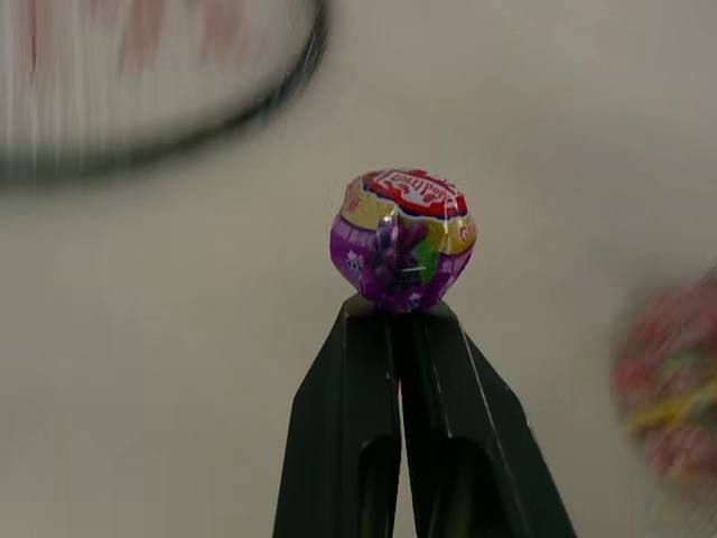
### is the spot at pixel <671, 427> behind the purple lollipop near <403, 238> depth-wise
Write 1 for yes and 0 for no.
1

